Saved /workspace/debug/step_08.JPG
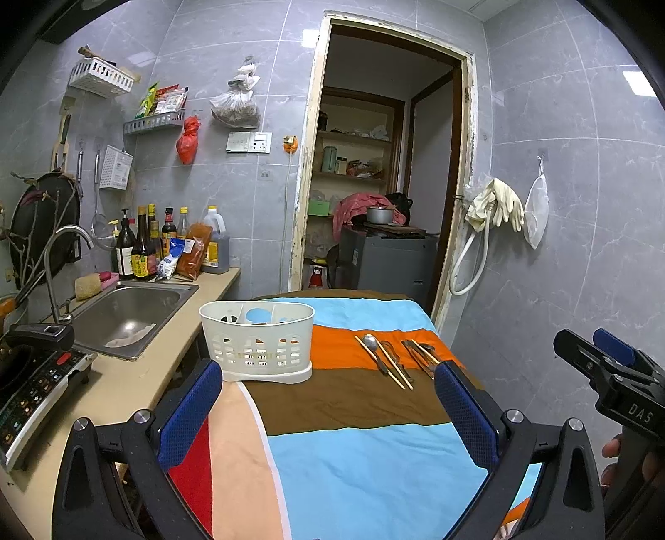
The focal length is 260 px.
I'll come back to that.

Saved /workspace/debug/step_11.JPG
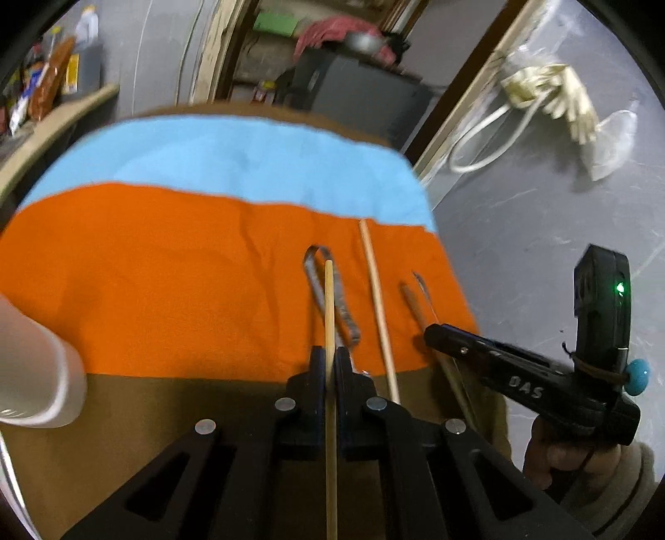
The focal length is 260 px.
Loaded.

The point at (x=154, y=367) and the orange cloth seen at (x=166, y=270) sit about 6.4 centimetres from each other.
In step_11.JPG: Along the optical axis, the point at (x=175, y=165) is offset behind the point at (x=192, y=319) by 4.8 centimetres.
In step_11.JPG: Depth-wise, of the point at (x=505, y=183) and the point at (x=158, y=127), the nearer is the point at (x=158, y=127).
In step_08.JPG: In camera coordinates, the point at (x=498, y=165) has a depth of 86.9 centimetres.
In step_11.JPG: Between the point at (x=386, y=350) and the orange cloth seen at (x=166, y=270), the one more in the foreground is the orange cloth seen at (x=166, y=270).
